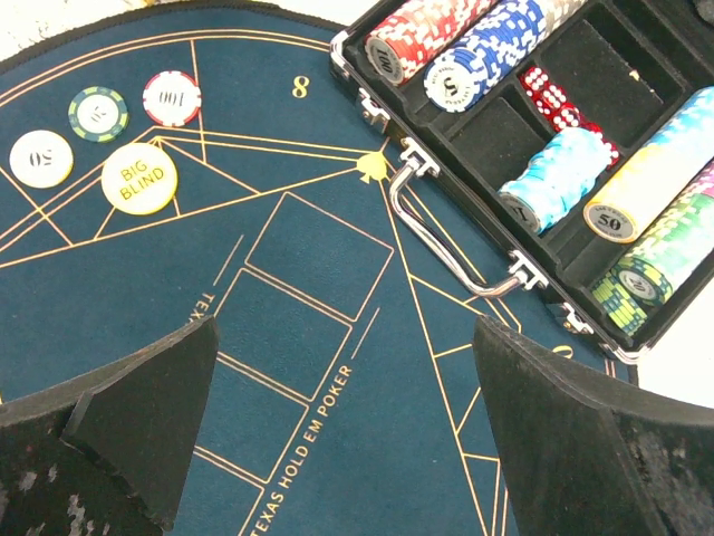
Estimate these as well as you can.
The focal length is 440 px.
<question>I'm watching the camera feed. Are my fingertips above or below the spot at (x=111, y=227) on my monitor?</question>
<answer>below</answer>
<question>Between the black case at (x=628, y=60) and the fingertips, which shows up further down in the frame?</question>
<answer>the fingertips</answer>
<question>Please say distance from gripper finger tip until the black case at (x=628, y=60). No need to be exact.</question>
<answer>339 millimetres</answer>
